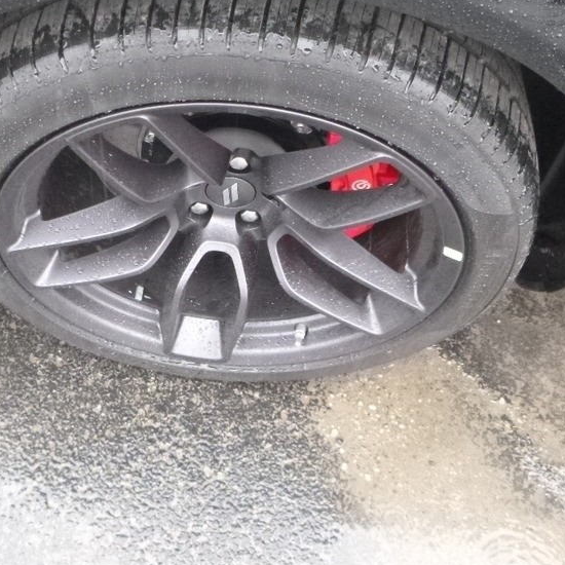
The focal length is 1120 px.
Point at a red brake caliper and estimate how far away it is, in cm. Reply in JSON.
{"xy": [361, 182], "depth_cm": 144.9}
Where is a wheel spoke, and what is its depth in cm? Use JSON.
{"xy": [85, 224], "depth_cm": 136.4}
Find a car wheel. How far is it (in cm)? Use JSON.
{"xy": [234, 180], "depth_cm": 132.2}
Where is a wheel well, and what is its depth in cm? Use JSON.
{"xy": [554, 130], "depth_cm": 135.3}
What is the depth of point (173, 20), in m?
1.104
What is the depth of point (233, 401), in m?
1.534
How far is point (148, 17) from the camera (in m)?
1.109
